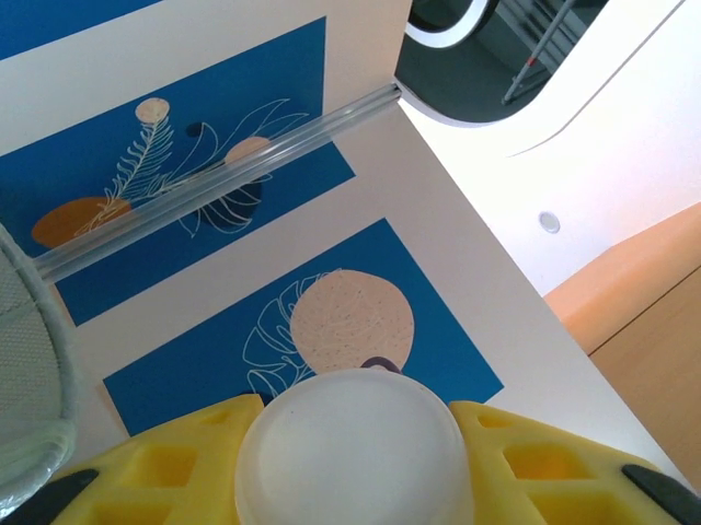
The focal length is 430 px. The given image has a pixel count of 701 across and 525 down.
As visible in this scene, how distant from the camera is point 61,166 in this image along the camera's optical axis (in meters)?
0.633

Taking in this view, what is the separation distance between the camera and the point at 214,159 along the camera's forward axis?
83.2 centimetres

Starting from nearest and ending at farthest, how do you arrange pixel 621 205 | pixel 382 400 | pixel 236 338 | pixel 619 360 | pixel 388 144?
pixel 382 400 < pixel 236 338 < pixel 388 144 < pixel 619 360 < pixel 621 205

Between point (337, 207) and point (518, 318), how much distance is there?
437 millimetres

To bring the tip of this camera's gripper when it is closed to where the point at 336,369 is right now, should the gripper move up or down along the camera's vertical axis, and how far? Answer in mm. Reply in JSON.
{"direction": "down", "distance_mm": 166}

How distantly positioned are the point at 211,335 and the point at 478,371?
512 mm

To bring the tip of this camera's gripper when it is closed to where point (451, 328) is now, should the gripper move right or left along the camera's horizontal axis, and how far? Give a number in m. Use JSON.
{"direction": "right", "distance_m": 0.198}

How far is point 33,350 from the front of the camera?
0.995ft

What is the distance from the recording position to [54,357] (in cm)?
30.3

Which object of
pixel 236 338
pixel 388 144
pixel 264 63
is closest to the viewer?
pixel 264 63

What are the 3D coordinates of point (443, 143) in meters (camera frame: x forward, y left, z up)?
(2.156, -0.461, 0.592)

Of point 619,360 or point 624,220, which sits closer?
point 619,360

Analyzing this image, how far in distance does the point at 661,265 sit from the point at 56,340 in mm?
1424

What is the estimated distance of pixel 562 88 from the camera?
1797mm

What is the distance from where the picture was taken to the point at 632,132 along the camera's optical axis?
162.5 cm

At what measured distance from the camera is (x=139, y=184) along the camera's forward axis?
76.6cm

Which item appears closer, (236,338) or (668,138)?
(236,338)

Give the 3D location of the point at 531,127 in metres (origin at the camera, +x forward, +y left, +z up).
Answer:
(2.023, -0.853, 0.636)

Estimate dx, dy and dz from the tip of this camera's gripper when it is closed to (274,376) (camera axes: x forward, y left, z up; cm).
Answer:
(69.8, 14.3, -17.7)

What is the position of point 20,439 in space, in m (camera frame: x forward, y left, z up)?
(0.240, 0.186, -0.100)

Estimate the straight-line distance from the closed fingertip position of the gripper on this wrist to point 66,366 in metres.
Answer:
0.290

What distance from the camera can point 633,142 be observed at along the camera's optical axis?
64.46 inches

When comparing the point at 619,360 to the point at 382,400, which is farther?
the point at 619,360

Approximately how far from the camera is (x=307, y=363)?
80.5 centimetres

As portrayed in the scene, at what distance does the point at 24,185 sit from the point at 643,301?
4.531 feet

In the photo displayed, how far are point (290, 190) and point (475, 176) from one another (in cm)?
143.9

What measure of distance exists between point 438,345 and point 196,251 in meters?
0.510
